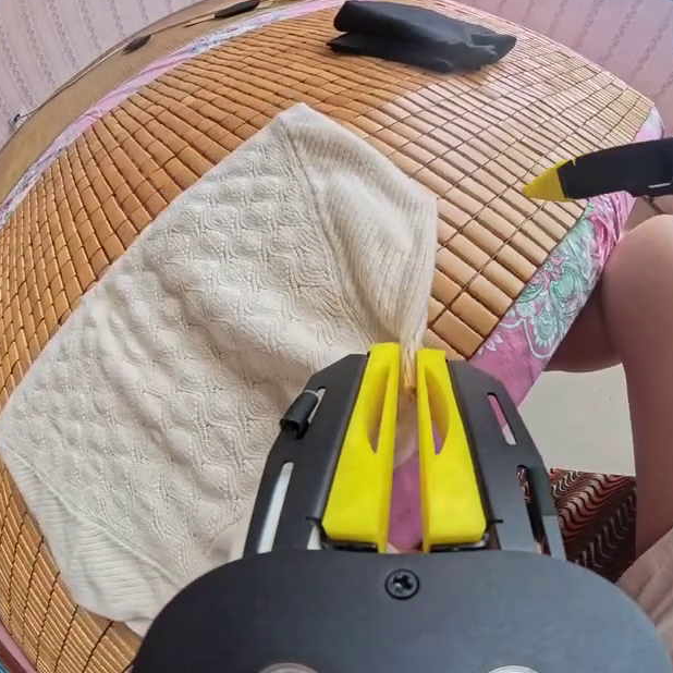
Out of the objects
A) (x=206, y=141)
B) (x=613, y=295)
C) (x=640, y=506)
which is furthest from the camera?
(x=206, y=141)

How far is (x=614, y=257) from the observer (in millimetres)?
252

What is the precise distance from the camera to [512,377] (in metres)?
0.224

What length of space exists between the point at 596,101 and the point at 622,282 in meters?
0.443

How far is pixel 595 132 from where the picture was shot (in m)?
0.298

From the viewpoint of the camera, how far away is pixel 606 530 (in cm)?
21.7

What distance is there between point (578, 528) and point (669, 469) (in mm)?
185

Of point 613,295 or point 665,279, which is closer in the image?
point 665,279

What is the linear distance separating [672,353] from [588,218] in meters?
0.182

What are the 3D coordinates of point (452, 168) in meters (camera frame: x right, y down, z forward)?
(0.116, -0.184, 0.285)

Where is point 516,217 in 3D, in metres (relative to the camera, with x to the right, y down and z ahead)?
(0.175, -0.123, 0.257)

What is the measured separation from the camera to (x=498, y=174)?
0.278m

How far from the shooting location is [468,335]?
0.224 m

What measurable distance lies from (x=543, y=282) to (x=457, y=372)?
21.6 cm

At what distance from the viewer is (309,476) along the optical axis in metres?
0.073

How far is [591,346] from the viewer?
0.306 metres

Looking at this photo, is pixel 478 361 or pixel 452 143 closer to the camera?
pixel 478 361

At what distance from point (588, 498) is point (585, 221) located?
38.5cm

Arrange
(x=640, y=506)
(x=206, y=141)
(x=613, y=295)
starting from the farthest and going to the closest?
(x=206, y=141) > (x=613, y=295) > (x=640, y=506)

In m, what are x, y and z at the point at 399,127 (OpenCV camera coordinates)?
(0.062, -0.252, 0.316)

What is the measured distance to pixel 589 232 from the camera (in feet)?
0.820

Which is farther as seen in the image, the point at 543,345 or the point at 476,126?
the point at 476,126

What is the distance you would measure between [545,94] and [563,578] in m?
0.623
